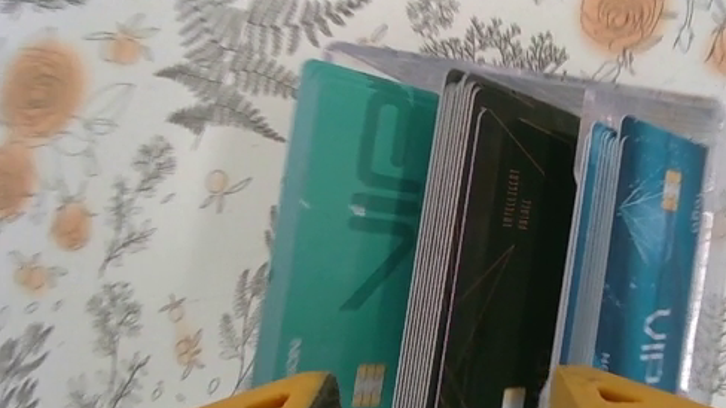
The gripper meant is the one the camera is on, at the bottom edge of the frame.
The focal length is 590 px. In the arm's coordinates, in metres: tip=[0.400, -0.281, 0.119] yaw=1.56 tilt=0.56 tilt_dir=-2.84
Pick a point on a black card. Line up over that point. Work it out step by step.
Black card: at (505, 283)
Where the gripper would land: (482, 341)
Gap right in the picture ≈ 0.006 m
Gap up in the picture ≈ 0.013 m
Picture right, in the arm's axes = (cos(yaw), sin(yaw)) = (cos(1.56), sin(1.56)) = (0.011, 1.000)
Picture up, in the arm's axes = (-sin(yaw), cos(yaw)) = (-1.000, 0.011)
Move = gap right · picture right + gap up · picture up = 0.006 · (0.011, 1.000) + 0.013 · (-1.000, 0.011) = (-0.013, 0.006) m
Goal = tip + move = (0.400, -0.281) + (-0.013, 0.006) = (0.387, -0.275) m
Distance to move = √((-0.013)² + 0.006²) = 0.014 m
Lined up to begin with (within 0.02 m)? 0.014 < 0.02, so yes
